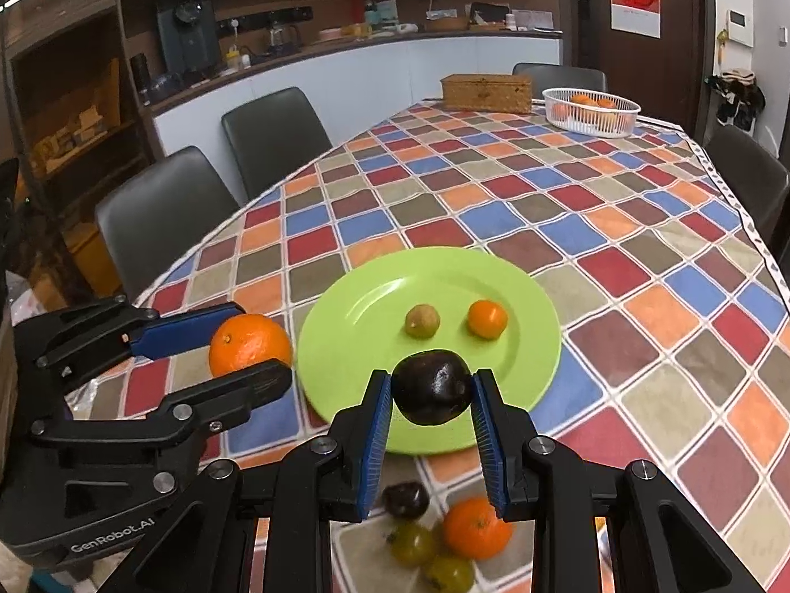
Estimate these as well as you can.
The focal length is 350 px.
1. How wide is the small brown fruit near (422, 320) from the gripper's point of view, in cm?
3.0 cm
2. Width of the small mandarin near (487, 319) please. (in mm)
34 mm
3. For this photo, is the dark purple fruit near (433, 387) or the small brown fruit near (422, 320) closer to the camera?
the dark purple fruit
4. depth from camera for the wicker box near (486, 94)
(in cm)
86.7 cm
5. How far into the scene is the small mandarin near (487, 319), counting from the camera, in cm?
27.8 cm
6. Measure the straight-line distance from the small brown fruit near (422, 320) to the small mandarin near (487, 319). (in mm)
53 mm
